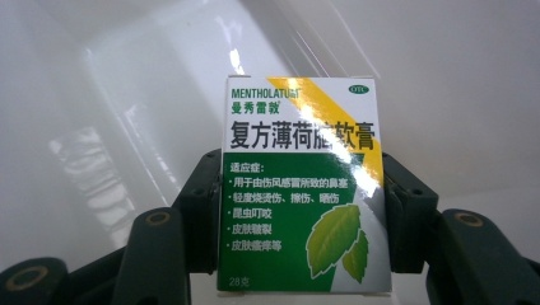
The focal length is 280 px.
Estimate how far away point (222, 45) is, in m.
0.22
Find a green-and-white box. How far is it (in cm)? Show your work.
Pixel: (305, 191)
Opposite edges: (220, 183), (382, 185)
Apparent span = √((382 − 220)² + (185 − 183)²) = 162 px
Real span ≈ 5.3 cm
Depth = focal length × real span ÷ apparent span = 280 × 5.3 ÷ 162 = 9.2 cm
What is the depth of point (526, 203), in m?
0.21
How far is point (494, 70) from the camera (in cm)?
23.3
